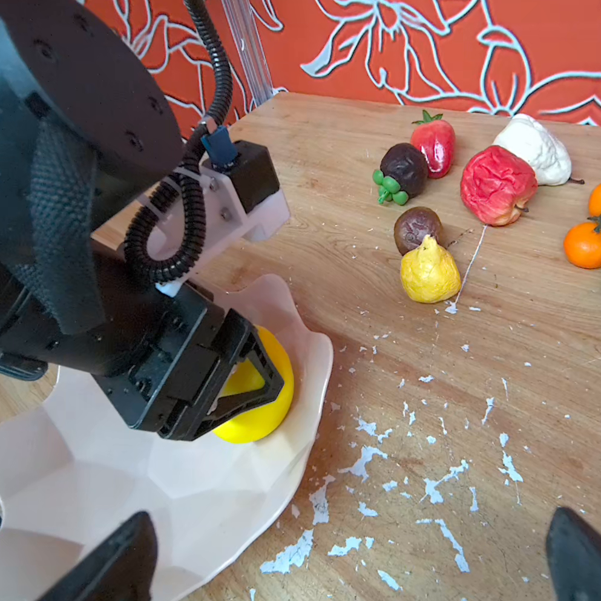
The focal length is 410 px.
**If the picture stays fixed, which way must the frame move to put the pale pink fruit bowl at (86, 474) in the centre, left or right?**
Left

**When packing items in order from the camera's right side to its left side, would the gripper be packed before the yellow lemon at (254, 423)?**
Yes

